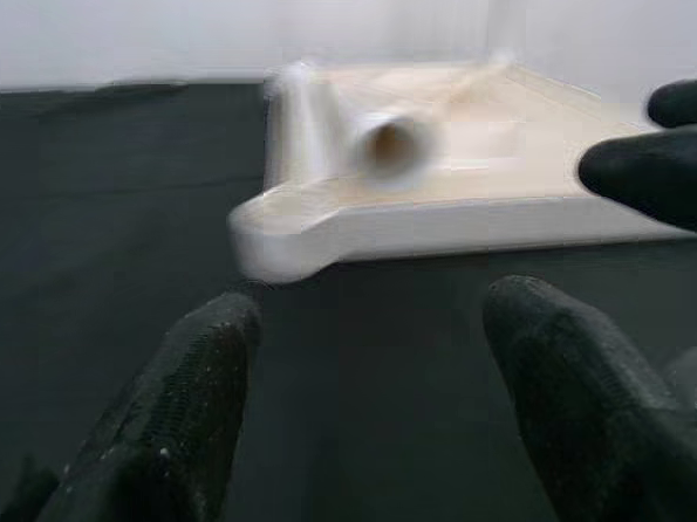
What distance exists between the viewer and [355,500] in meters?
0.173

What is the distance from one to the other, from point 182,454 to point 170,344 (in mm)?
21

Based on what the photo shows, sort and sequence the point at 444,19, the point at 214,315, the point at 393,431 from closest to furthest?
1. the point at 214,315
2. the point at 393,431
3. the point at 444,19

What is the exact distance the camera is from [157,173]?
1.423 feet

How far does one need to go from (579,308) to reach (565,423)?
0.062 feet

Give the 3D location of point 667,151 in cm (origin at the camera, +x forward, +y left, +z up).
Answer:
(10.9, -7.3, 2.5)

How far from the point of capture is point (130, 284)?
11.29 inches

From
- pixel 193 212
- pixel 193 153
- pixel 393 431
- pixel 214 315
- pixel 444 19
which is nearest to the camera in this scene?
pixel 214 315

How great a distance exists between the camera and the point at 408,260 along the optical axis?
11.63 inches

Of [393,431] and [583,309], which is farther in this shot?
[393,431]

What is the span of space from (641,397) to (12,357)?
27.1 centimetres

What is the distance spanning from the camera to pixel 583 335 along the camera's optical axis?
71 mm

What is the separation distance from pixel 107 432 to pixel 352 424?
0.149 meters

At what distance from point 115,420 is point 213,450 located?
1.5cm

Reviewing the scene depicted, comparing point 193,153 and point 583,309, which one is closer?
point 583,309

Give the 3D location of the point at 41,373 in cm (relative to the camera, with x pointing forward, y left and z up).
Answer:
(22.6, 14.6, -5.4)

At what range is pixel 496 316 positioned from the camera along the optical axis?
0.317 ft

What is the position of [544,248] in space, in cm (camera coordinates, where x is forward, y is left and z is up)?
(30.6, -12.5, 0.8)

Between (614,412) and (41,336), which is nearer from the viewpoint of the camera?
(614,412)

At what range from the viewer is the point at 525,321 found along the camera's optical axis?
8.4 cm

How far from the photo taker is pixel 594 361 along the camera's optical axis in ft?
0.219

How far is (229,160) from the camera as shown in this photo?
45.6cm

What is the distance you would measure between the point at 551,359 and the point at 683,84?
0.417 feet
